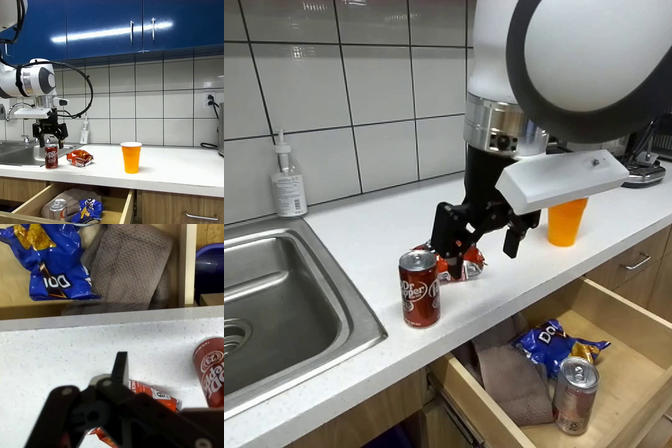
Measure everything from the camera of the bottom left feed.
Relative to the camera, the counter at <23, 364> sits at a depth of 32 centimetres.
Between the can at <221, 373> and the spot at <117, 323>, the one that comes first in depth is the can at <221, 373>.
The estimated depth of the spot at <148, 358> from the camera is 30 centimetres.
